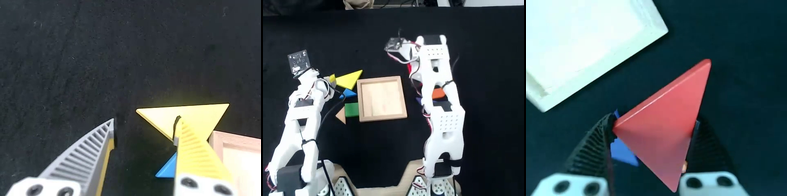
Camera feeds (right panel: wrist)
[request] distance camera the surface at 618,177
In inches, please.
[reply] 7.9 in.
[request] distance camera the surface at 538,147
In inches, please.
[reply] 7.2 in.
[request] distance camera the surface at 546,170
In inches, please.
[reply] 7.6 in.
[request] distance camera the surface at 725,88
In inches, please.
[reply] 6.3 in.
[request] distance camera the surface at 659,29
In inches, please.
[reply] 5.4 in.
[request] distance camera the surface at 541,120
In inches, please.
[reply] 6.7 in.
